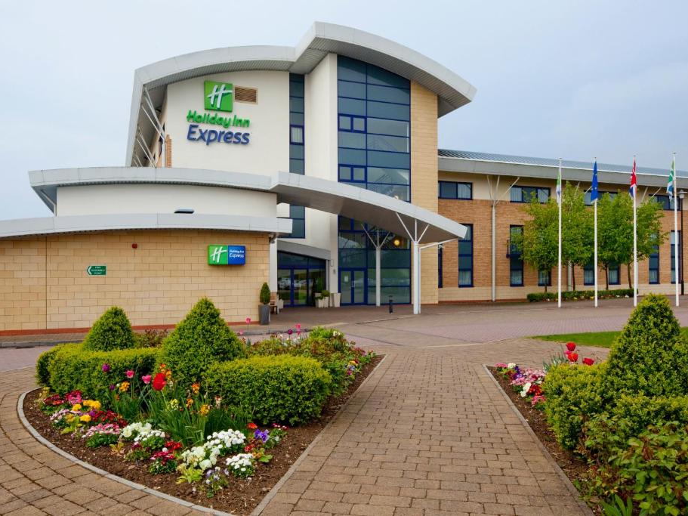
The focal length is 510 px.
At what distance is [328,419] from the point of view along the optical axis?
6858mm

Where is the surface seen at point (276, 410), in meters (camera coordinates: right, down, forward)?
(-0.82, 1.86, 6.18)

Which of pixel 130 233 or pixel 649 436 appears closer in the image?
pixel 649 436

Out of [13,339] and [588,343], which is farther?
[13,339]

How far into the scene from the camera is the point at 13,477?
485 centimetres

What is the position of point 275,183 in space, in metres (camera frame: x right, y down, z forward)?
(-2.92, -3.15, 21.55)

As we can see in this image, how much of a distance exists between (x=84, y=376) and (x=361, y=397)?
4034 millimetres

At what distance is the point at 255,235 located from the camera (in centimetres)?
2046

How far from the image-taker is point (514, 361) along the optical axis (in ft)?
36.9

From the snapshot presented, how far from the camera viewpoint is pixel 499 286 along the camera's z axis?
3695 cm

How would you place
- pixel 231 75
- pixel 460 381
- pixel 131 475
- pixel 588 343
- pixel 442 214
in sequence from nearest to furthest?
1. pixel 131 475
2. pixel 460 381
3. pixel 588 343
4. pixel 231 75
5. pixel 442 214

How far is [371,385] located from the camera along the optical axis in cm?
894

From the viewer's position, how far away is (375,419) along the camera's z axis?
685cm

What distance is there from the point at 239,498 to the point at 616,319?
21210 mm

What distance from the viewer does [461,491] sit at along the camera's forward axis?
4.55 metres

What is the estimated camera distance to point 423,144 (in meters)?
31.6

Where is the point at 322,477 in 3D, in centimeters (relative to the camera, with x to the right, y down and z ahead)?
(-21, 210, 485)

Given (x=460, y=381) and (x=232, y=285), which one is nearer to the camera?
(x=460, y=381)

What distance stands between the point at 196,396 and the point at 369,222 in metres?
23.6

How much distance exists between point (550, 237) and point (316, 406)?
102ft

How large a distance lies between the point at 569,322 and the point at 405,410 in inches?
622

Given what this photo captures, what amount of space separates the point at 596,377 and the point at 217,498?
3925 millimetres

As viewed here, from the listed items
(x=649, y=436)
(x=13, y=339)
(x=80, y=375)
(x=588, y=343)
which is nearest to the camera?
(x=649, y=436)
